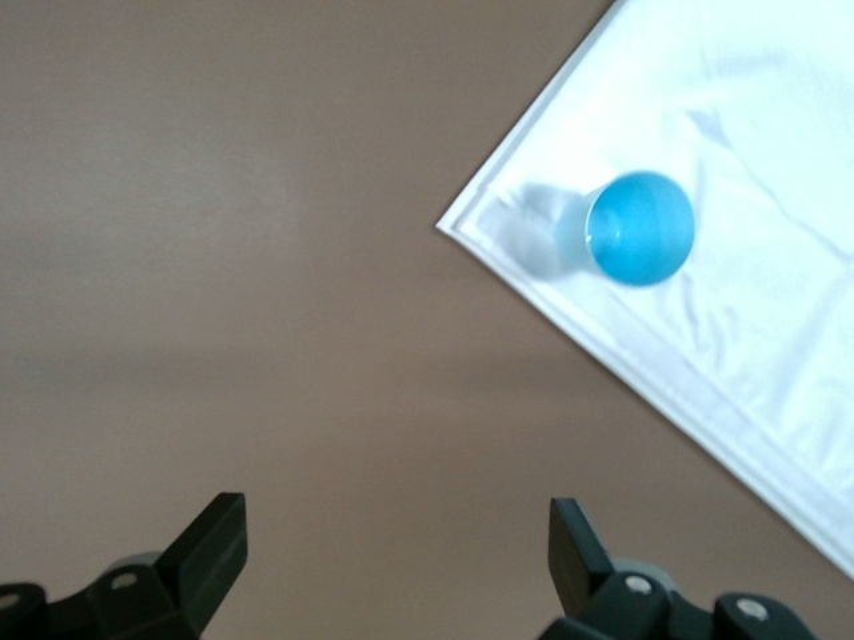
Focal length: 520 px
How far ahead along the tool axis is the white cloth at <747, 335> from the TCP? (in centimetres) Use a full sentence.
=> To be level with the white cloth at <747, 335>, the gripper must still advance 28.2cm.
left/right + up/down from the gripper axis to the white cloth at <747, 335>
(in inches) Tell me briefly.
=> Go 11.1in to the right and 1.2in up.
